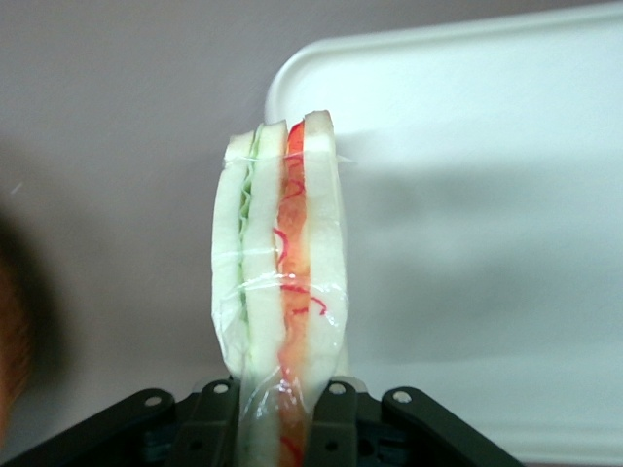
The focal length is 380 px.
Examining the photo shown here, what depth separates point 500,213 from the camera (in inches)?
8.65

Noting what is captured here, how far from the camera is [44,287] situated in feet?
0.90

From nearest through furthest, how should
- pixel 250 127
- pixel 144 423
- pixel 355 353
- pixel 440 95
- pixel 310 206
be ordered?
pixel 144 423
pixel 310 206
pixel 440 95
pixel 250 127
pixel 355 353

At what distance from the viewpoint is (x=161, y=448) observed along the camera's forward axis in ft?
0.28

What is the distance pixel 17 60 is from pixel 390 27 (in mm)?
230

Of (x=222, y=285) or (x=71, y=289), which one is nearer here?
(x=222, y=285)

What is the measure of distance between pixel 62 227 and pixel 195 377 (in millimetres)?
143

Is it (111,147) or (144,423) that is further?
(111,147)

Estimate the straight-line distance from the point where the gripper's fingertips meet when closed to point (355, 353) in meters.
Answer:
0.10

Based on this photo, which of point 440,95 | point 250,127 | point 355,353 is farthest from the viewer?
point 355,353

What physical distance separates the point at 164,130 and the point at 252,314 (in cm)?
16.7

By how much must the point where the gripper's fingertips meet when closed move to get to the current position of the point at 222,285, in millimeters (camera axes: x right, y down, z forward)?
(-18, -37, -41)

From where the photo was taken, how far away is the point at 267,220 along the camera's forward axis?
0.411 ft

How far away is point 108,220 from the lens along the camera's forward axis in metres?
0.26

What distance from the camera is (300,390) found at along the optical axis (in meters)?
0.11

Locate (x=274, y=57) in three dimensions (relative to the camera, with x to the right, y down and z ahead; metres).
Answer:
(-0.022, -0.104, 0.216)

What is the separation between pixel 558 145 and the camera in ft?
0.68

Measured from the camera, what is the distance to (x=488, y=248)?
226 millimetres

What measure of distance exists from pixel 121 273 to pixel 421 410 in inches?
9.17

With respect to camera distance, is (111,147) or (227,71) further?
(111,147)

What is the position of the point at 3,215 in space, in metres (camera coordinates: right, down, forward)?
(-0.220, -0.016, 0.265)

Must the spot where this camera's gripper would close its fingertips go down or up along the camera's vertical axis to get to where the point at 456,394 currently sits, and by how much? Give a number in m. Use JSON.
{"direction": "down", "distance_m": 0.053}

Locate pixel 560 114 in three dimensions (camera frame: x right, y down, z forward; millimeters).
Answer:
(132, -67, 202)

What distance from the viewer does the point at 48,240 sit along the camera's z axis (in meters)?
0.27

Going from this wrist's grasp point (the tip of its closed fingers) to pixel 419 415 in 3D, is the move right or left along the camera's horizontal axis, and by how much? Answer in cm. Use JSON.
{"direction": "right", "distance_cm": 4.1}

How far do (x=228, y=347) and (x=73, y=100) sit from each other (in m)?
0.21

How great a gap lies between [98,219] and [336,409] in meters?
0.22
